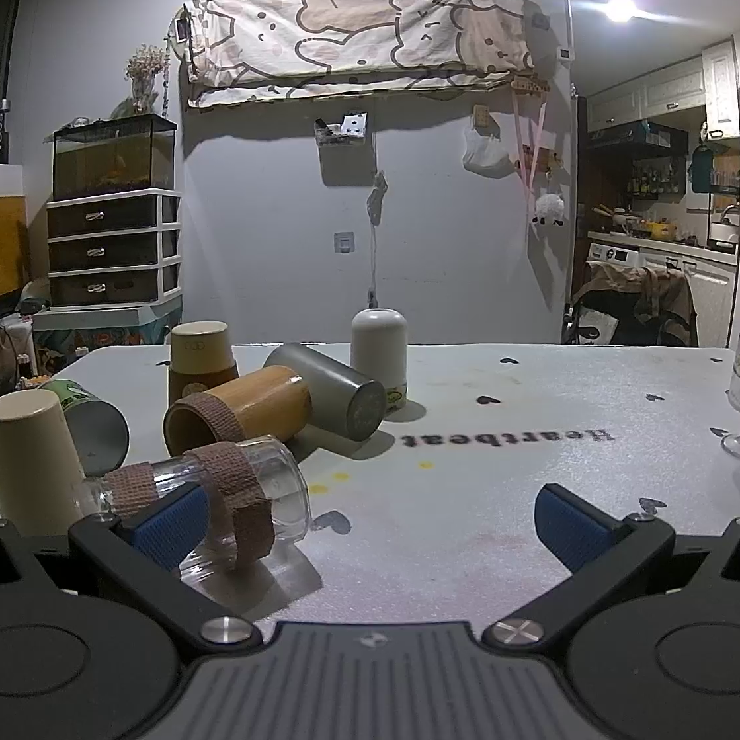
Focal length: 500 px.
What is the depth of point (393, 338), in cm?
51.1
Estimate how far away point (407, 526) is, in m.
0.33
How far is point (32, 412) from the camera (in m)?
0.24
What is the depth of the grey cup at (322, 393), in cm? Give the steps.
Real size ≈ 6.3 cm
Opposite edges: (308, 422), (338, 362)
Apparent size = √((338 - 308)² + (422 - 362)²) = 67 px
Depth = focal length · real size / apparent size = 500 · 6.3 / 67 = 47.0 cm
